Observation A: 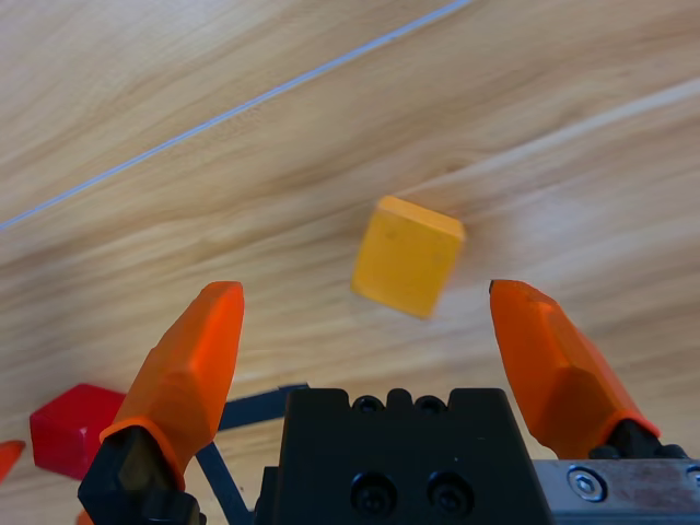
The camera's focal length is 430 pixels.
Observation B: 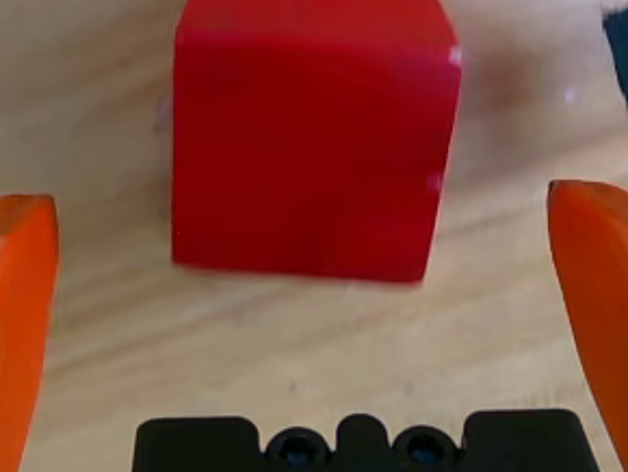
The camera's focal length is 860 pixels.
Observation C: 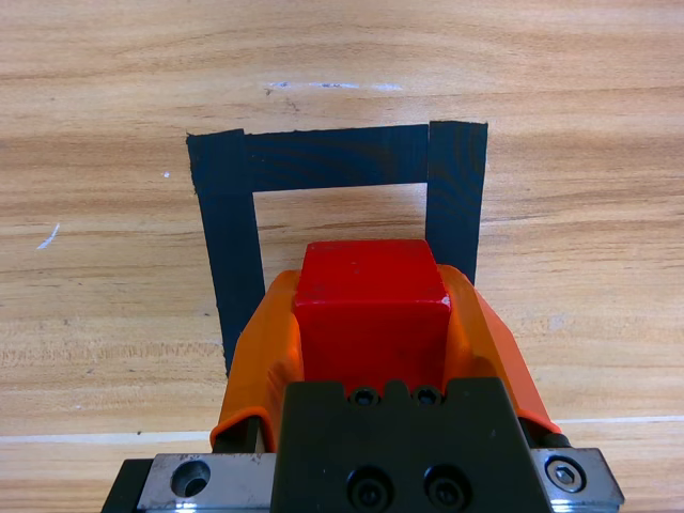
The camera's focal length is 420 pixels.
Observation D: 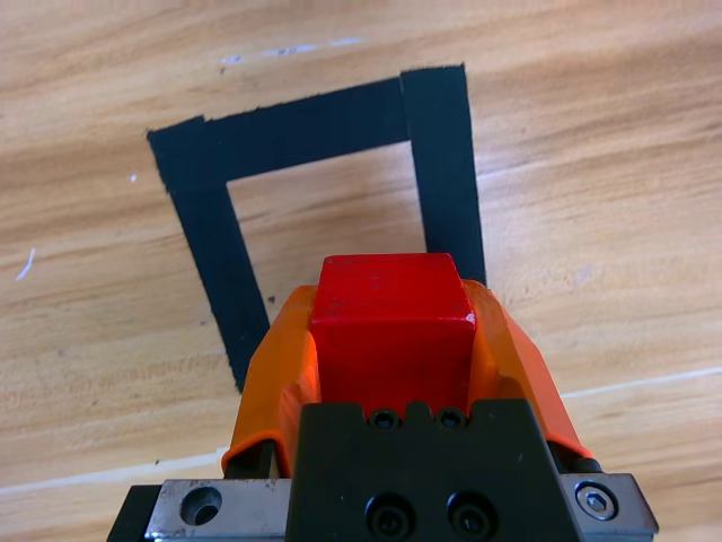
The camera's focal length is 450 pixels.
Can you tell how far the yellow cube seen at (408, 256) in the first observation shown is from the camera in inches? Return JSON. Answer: {"result_in": 7.0}
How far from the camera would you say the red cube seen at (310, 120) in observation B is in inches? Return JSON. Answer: {"result_in": 4.7}
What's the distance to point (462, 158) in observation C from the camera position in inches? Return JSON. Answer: {"result_in": 5.7}
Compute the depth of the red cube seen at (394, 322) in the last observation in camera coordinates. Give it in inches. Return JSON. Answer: {"result_in": 4.2}
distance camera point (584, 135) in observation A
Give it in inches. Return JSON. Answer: {"result_in": 7.3}
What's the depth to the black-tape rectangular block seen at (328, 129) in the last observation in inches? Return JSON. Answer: {"result_in": 5.6}
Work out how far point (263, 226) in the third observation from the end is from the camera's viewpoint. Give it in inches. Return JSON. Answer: {"result_in": 5.1}
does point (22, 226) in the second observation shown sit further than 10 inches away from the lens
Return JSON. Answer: {"result": false}
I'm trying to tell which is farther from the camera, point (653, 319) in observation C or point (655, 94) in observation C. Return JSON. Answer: {"result": "point (653, 319) in observation C"}
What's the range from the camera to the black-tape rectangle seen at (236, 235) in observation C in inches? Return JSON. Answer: {"result_in": 6.2}
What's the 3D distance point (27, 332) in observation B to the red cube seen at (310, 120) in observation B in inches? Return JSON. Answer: {"result_in": 2.0}
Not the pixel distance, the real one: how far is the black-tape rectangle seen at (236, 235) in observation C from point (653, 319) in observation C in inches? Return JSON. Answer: {"result_in": 6.7}
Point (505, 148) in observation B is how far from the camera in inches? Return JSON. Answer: {"result_in": 6.6}
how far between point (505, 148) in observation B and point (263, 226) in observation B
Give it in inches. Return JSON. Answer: {"result_in": 2.4}
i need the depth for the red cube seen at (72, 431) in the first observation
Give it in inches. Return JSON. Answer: {"result_in": 9.9}
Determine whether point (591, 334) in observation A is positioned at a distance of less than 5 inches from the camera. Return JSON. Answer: {"result": false}
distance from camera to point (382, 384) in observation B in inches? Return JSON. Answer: {"result_in": 8.0}
